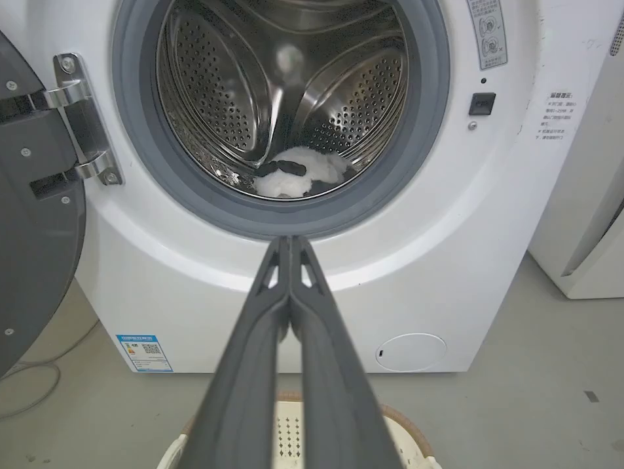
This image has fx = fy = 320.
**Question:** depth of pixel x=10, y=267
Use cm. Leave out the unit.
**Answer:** 30.0

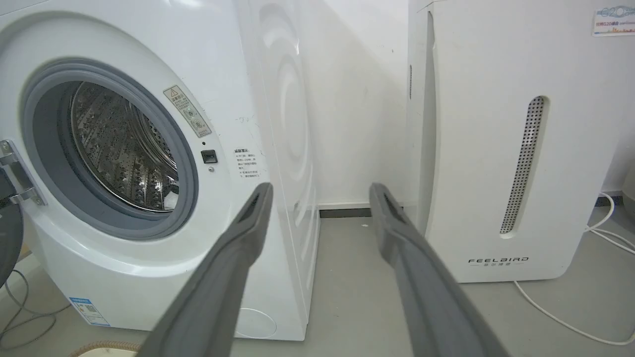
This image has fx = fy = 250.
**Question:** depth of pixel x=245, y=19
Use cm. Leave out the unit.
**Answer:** 30.9

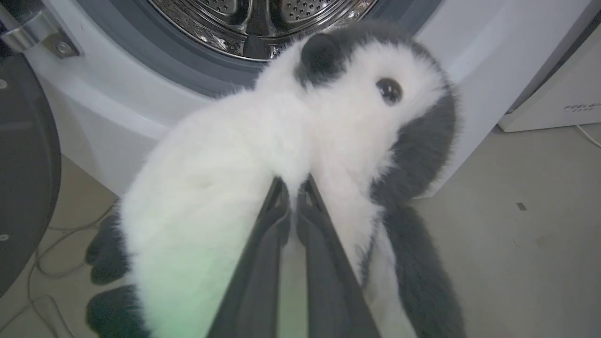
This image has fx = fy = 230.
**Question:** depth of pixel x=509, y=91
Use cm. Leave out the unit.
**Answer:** 28.1

